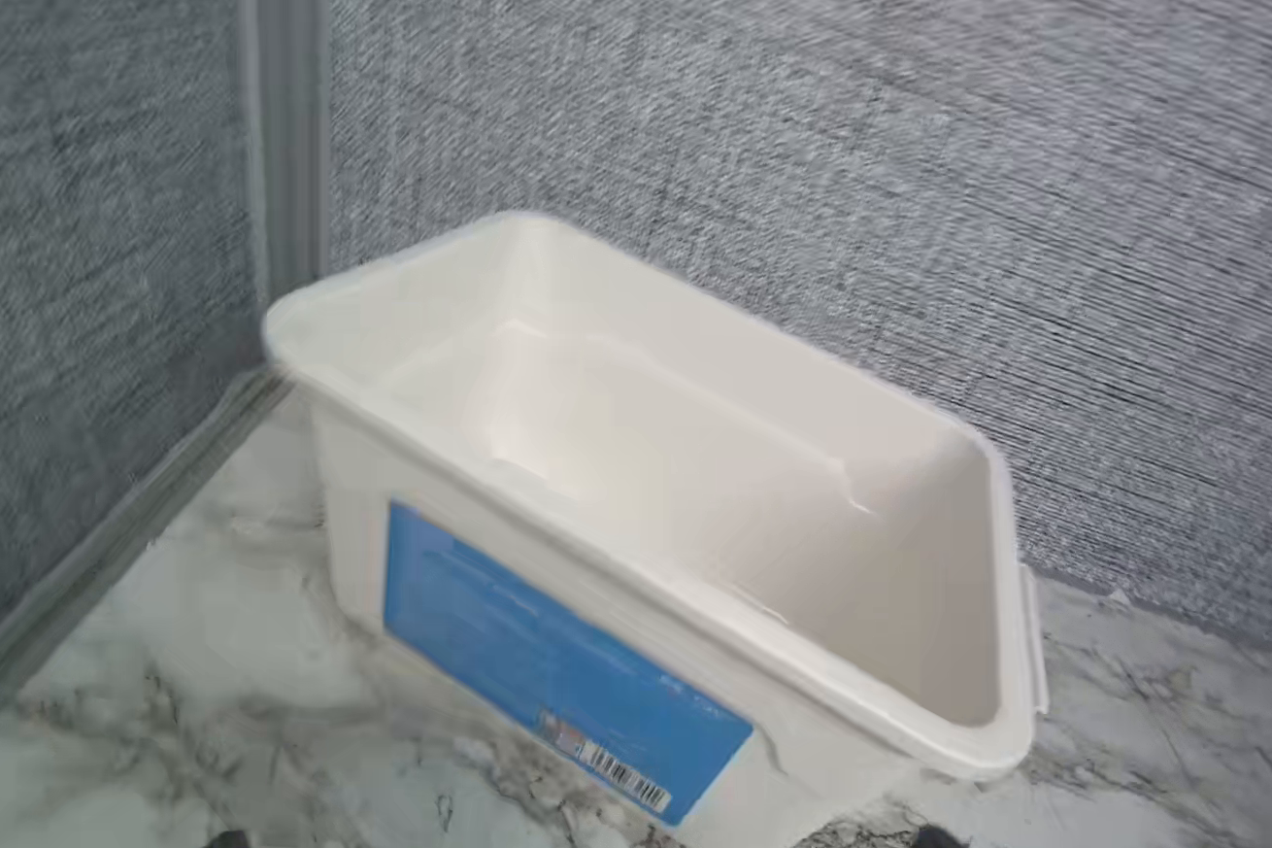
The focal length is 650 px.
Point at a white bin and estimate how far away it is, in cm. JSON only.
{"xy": [686, 539], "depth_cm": 48.8}
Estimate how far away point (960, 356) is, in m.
0.560
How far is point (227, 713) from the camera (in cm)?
32.7
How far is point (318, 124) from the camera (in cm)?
51.7
